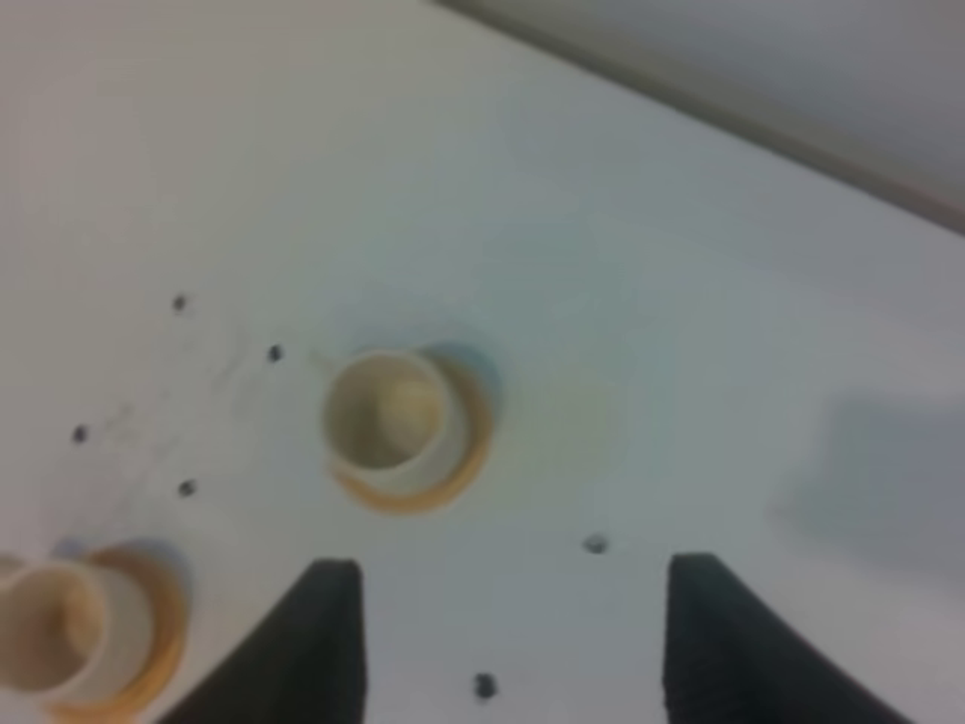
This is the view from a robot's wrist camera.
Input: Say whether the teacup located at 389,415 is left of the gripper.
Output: yes
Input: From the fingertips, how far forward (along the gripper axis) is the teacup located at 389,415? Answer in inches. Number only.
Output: 10.3
